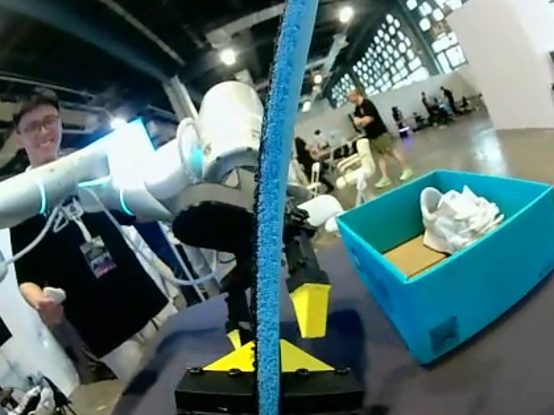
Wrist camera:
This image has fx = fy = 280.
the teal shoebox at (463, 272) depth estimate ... 0.26 m.
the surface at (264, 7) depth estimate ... 4.87 m.
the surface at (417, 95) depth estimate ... 6.46 m.
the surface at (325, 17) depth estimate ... 5.85 m.
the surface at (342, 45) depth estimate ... 7.05 m.
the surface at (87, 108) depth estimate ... 5.12 m.
